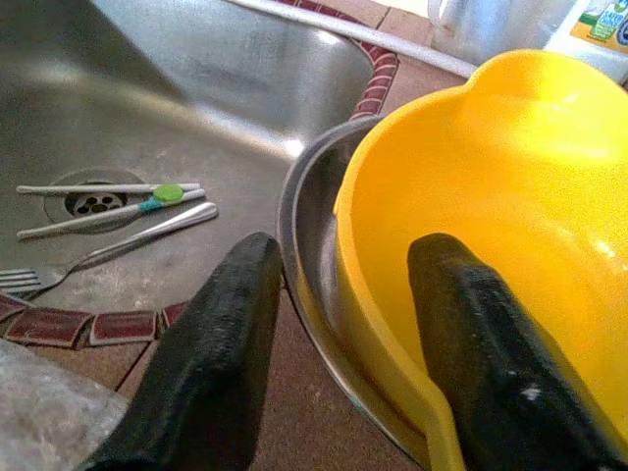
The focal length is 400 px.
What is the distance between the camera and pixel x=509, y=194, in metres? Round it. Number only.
0.17
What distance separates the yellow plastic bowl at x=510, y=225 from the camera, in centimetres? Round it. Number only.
17
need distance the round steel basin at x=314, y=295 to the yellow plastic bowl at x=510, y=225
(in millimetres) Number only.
104
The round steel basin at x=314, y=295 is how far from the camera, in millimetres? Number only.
115
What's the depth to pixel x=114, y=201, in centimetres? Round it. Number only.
36
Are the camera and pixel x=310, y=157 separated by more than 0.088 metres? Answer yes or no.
Yes.
